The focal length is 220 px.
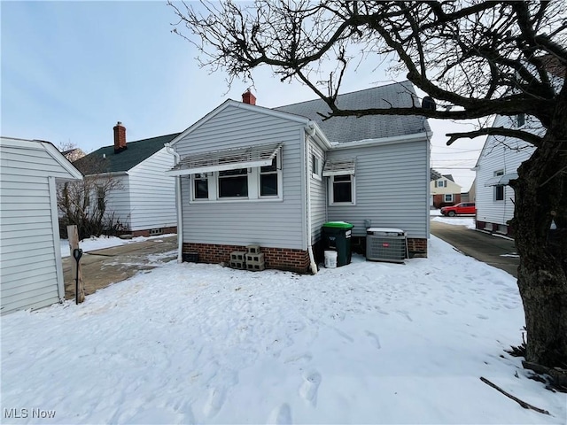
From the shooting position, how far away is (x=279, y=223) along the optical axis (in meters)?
6.37

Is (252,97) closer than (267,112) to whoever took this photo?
No

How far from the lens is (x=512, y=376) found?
82.2 inches

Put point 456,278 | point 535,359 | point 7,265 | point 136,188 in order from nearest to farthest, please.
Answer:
1. point 535,359
2. point 7,265
3. point 456,278
4. point 136,188

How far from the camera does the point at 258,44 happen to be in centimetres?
328

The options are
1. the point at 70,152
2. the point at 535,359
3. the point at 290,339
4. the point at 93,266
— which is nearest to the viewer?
the point at 535,359

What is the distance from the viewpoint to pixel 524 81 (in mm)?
2547

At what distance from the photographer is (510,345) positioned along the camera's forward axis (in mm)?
2689

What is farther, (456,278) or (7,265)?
(456,278)

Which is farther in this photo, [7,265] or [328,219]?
[328,219]

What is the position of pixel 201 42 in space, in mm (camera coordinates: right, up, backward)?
(-1266, 2622, -3473)

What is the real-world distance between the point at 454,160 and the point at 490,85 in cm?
3470

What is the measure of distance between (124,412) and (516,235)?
4.21 meters

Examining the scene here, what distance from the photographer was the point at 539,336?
218 cm

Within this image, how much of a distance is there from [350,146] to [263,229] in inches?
172

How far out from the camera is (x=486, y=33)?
272cm

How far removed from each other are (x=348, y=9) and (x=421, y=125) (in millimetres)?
6179

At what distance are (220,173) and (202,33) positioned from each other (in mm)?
4044

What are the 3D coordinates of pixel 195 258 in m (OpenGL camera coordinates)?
(-2.94, -1.52, -7.50)

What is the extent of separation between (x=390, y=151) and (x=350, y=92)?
21.3 ft

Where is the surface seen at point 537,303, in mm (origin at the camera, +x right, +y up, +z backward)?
(2464, -882, -2182)

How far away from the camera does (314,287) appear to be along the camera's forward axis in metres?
5.11

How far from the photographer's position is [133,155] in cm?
1469
